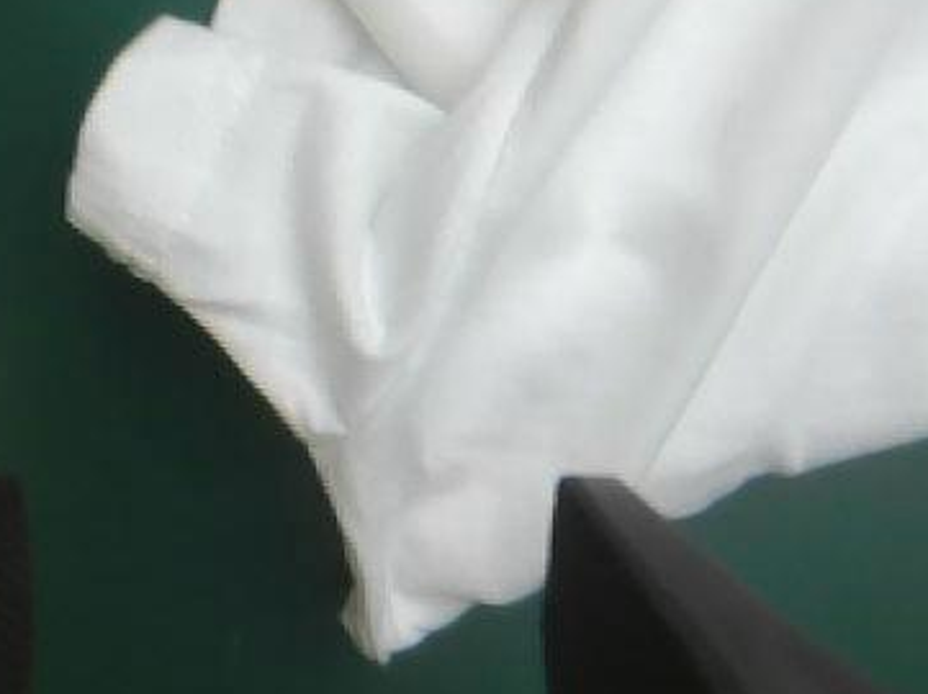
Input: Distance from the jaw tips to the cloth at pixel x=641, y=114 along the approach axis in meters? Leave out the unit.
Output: 0.138
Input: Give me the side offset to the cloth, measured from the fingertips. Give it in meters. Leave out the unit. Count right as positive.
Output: 0.069
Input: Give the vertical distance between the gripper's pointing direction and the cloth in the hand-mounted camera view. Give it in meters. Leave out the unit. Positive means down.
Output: -0.006
